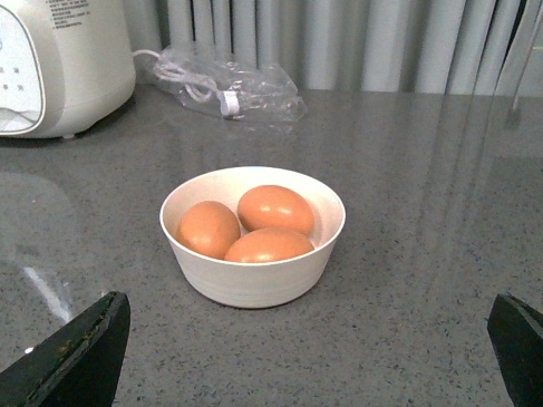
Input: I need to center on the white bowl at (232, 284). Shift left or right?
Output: Left, judging by the image.
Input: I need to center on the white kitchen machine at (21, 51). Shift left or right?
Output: Left, judging by the image.
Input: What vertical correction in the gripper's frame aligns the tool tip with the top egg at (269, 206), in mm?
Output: The up/down offset of the top egg at (269, 206) from the tool axis, in the gripper frame, is 83 mm down.
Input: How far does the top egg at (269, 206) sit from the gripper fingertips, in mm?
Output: roughly 206 mm
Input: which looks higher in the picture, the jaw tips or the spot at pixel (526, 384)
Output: The jaw tips are higher in the picture.
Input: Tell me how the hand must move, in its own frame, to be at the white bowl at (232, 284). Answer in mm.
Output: The gripper should go 27 mm to the left, 94 mm down and 120 mm forward.
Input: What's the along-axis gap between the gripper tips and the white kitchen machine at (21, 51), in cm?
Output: Roughly 35.4 cm ahead of the tips.
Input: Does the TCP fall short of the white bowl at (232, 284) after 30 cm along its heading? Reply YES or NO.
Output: NO.
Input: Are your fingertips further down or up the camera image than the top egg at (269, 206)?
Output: The fingertips are further down in the camera image.
